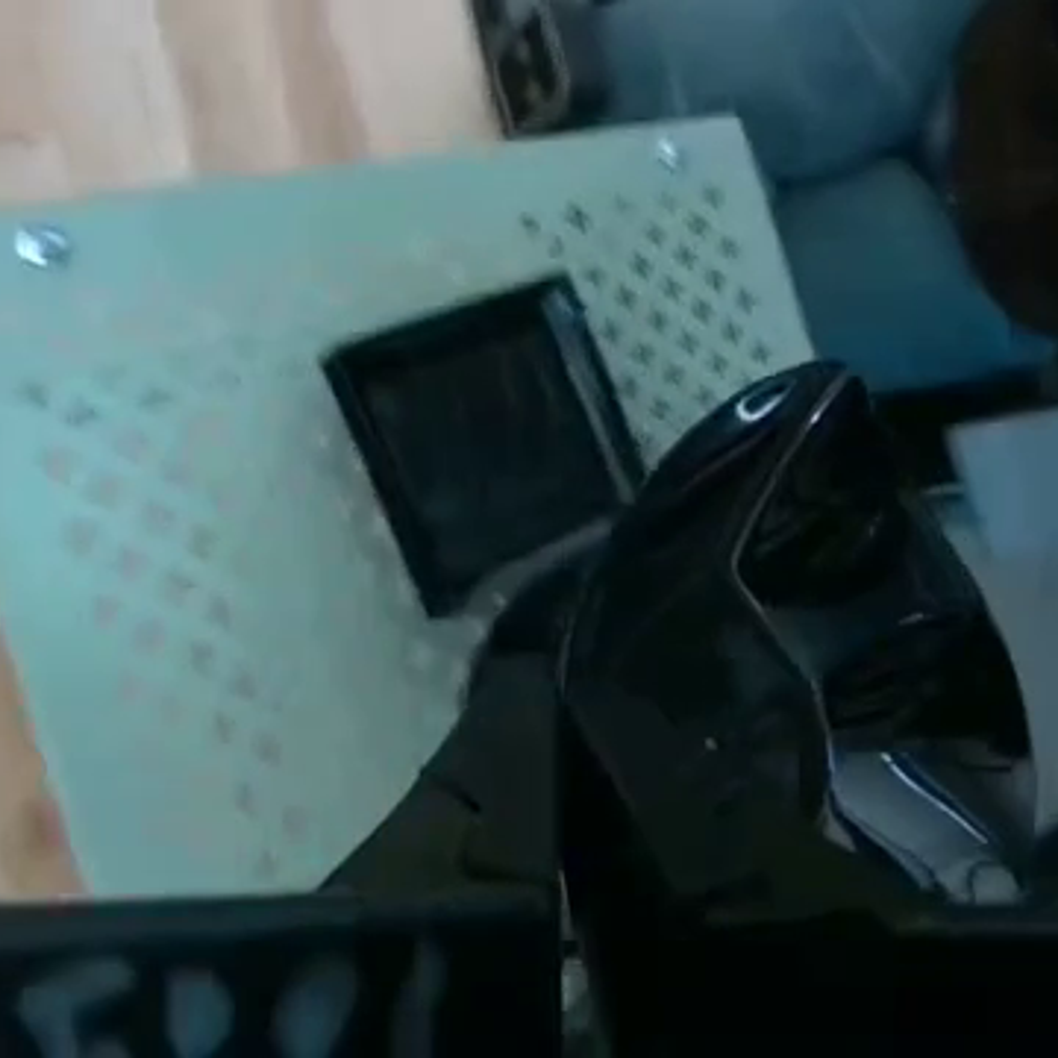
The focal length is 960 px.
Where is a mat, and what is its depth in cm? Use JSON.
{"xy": [177, 589], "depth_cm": 20.1}
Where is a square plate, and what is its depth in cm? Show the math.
Pixel: (486, 442)
Endpoints: (441, 313), (541, 546)
Size in the image = √((541 - 441)² + (546 - 313)²) = 254 px
True size ≈ 5.7 cm
Distance from the camera = focal length × true size / size in the image = 960 × 5.7 / 254 = 21.5 cm
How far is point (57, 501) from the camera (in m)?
0.194
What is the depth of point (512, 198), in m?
0.248
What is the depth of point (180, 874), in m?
0.194
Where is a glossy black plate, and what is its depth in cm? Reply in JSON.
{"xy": [794, 692], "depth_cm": 12.7}
